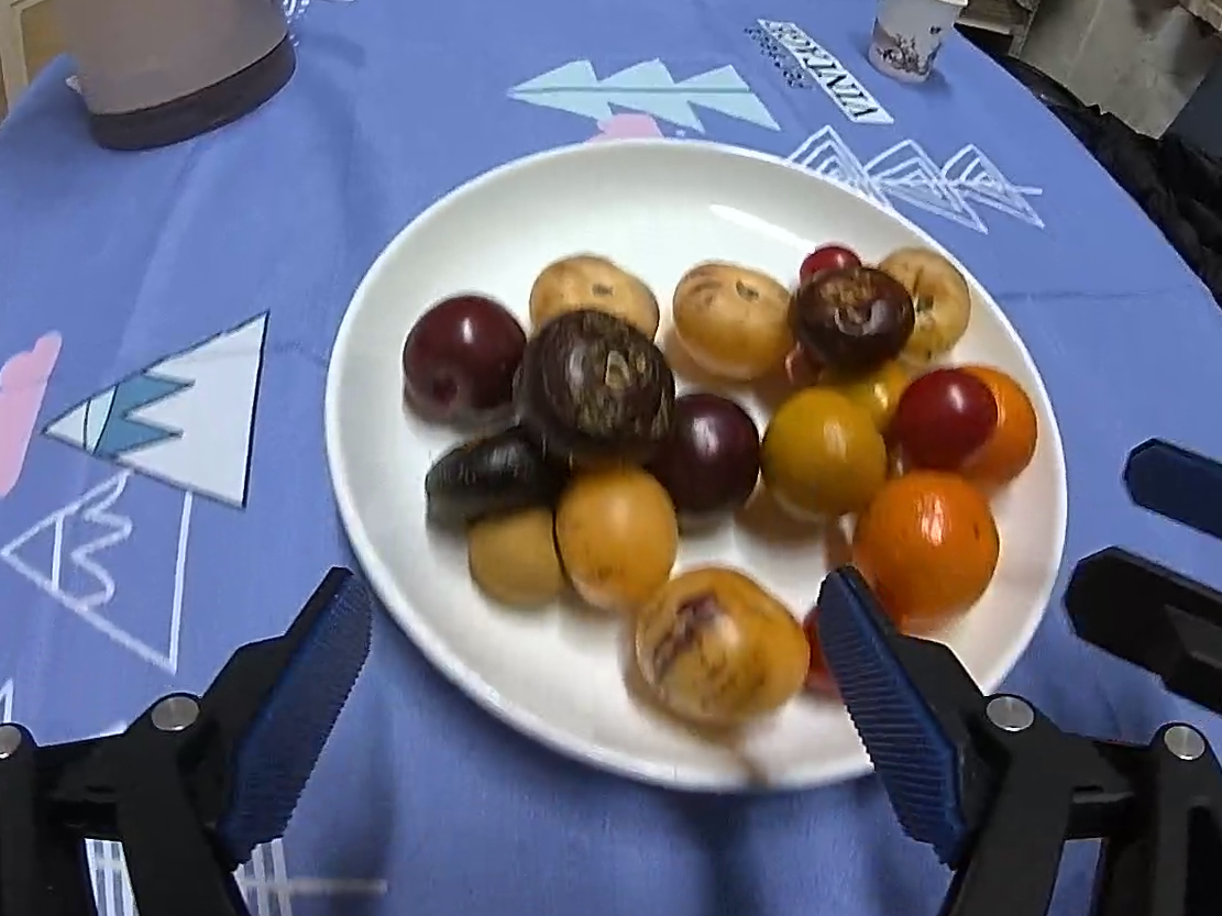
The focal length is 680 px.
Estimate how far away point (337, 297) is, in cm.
26.9
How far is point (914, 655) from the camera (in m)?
0.087
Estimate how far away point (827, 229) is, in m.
0.287
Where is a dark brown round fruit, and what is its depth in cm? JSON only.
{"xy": [705, 463], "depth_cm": 18.9}
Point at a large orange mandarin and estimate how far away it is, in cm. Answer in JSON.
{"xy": [925, 532], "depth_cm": 16.9}
